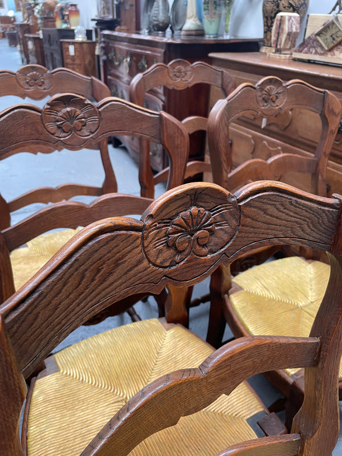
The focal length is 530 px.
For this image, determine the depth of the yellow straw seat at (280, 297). 119.1 centimeters
